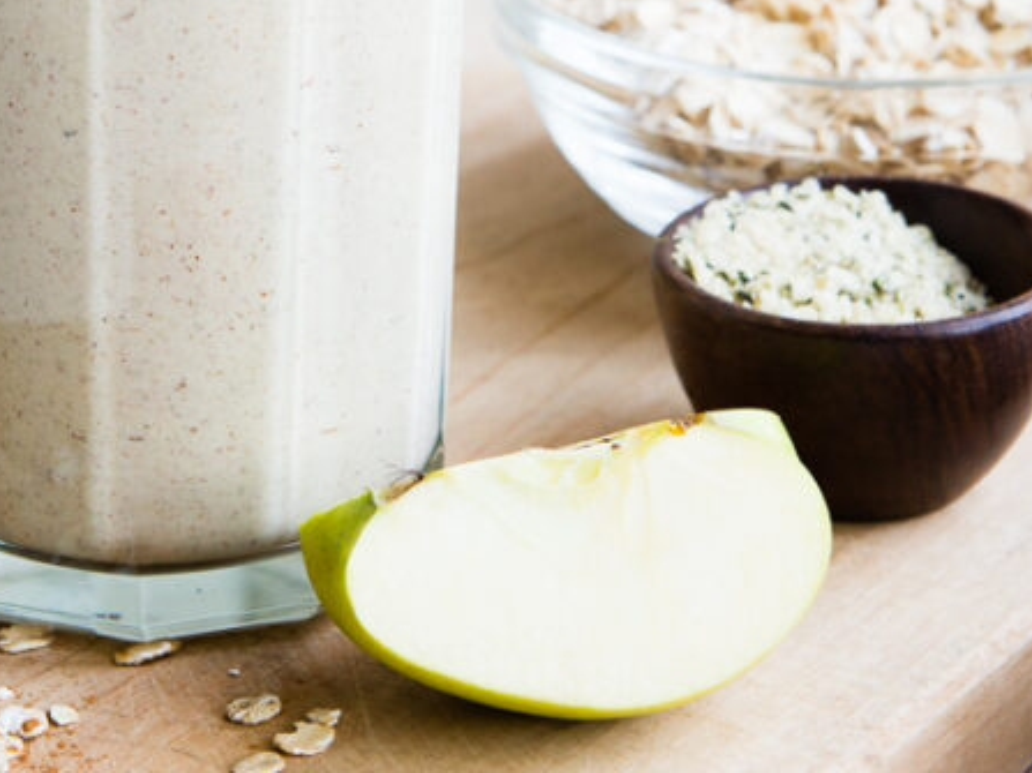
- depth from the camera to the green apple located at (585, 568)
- Looks like 50.7 cm.
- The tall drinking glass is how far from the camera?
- It's about 50.0 cm away.
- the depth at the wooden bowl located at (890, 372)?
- Roughly 54.0 cm from the viewpoint.
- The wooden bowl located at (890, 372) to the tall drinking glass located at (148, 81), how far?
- The distance is about 12.0 cm.
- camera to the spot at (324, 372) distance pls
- It's 52.8 cm away.
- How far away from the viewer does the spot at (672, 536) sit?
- I'd say 51.2 cm.
